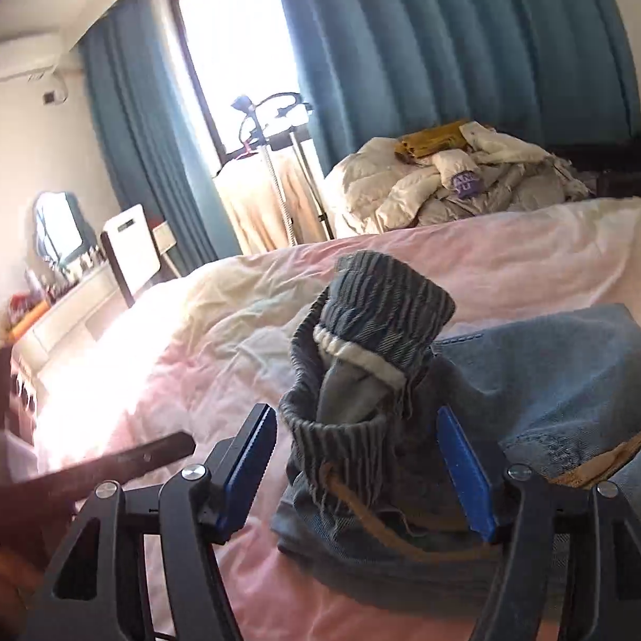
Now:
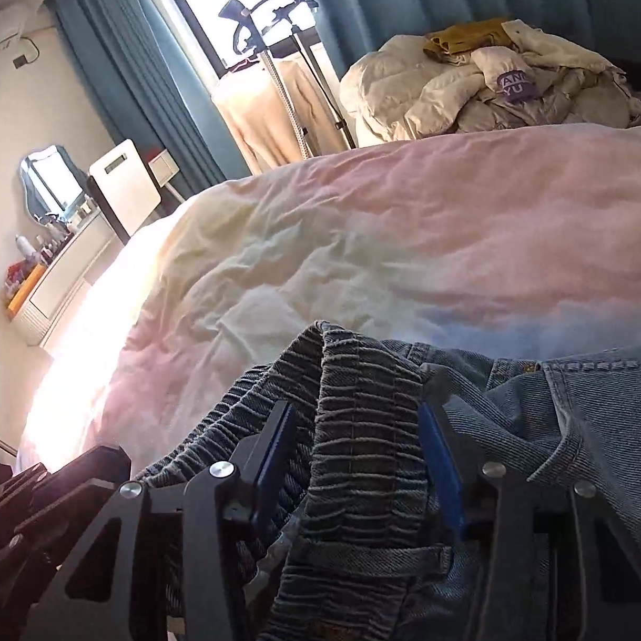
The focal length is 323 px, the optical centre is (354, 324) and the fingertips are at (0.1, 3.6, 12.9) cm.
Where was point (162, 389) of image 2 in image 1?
[190, 388]
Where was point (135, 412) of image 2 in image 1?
[168, 401]
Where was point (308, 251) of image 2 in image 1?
[300, 306]
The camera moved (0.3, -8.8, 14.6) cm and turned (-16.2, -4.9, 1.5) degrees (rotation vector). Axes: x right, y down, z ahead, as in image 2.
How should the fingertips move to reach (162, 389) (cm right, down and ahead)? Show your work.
Same point in image 1: (190, 388)
Lens distortion: significant, but it mostly cancels in the depth
With the camera's turn undone = (190, 388) rotated by (16.2, 4.9, -1.5) degrees = (226, 299)
Disparity in y = 299 − 389 = -90 px
Pixels from centre = 299 − 324 = -25 px
Depth = (focal length × move down − pixels from centre × move ahead) / disparity = (323 × (-8.8) − (-25) × 14.6) / (-90) = (-2842.4 − (-365)) / (-90) = -2477.4 / (-90) = 27.5 cm
Right of the camera ≈ -19.0 cm
Down from the camera ≈ 6.5 cm
Offset = (right, down, depth) − fingertips = (-19.0, 6.5, 27.5) − (0.1, 3.6, 12.9) = (-19.1, 2.9, 14.6) cm
Between the fingers? no
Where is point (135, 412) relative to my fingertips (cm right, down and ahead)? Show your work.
Same point in image 1: (168, 401)
Lens distortion: significant, but it mostly cancels in the depth
With the camera's turn undone = (168, 401) rotated by (16.2, 4.9, -1.5) degrees = (208, 311)
Disparity in y = 311 − 412 = -101 px
Pixels from centre = 311 − 324 = -13 px
Depth = (focal length × move down − pixels from centre × move ahead) / disparity = (323 × (-8.8) − (-13) × 14.6) / (-101) = (-2842.4 − (-189.8)) / (-101) = -2652.6 / (-101) = 26.3 cm
Right of the camera ≈ -22.2 cm
Down from the camera ≈ 8.9 cm
Offset = (right, down, depth) − fingertips = (-22.2, 8.9, 26.3) − (0.1, 3.6, 12.9) = (-22.3, 5.3, 13.4) cm
Between the fingers? no
